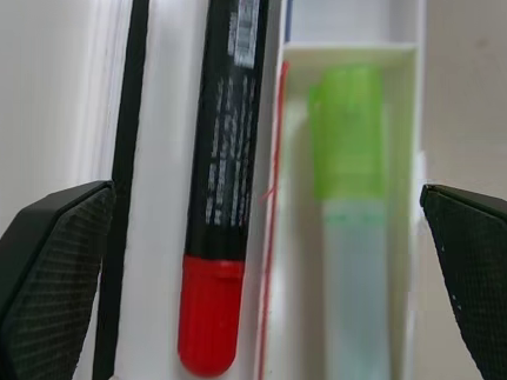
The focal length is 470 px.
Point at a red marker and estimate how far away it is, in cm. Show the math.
Location: (226, 160)
Endpoints: (195, 156), (254, 162)
Apparent size = √((254 - 195)² + (162 - 156)²) = 59 px
Actual size ≈ 1.8 cm
Depth = focal length · actual size / apparent size = 470 · 1.8 / 59 = 14.3 cm
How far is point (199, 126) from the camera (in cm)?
14.3
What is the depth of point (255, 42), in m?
0.145
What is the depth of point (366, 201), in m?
0.127
